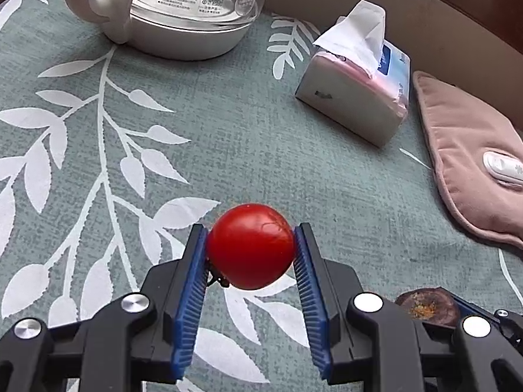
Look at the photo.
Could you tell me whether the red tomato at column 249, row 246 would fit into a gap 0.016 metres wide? No.
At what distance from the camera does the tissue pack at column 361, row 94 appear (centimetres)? 28.3
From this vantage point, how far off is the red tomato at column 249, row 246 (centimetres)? 10.8
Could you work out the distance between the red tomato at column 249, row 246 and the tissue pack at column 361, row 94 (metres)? 0.209
